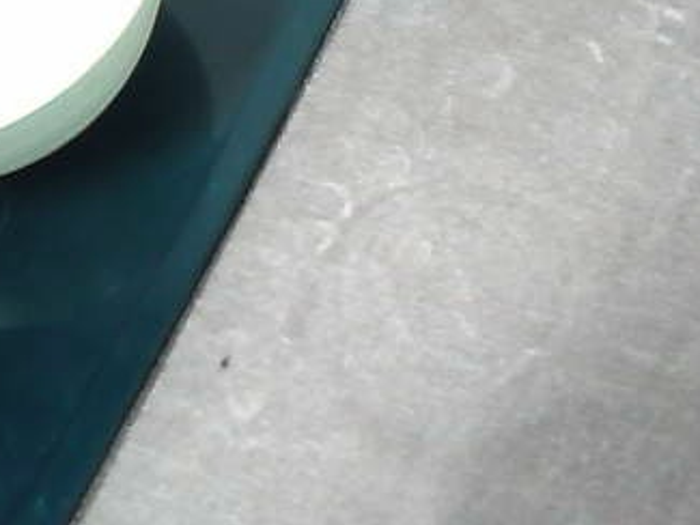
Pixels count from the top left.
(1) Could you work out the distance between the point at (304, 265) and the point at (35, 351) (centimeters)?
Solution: Estimated: 7.8 cm.
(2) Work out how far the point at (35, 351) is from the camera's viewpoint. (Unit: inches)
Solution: Roughly 10.2 in.
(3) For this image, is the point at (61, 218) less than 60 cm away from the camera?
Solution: yes
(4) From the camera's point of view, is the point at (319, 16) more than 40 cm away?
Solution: no
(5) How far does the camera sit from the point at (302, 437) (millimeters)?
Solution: Maybe 257 mm.
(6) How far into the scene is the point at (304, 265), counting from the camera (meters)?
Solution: Roughly 0.276 m.
